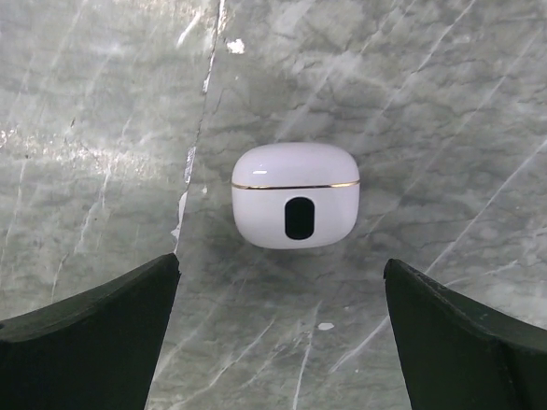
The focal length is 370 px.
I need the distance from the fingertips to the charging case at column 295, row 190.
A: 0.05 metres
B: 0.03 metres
B
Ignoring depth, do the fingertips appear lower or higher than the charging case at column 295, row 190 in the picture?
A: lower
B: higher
A
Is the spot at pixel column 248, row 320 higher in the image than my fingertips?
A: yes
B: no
B
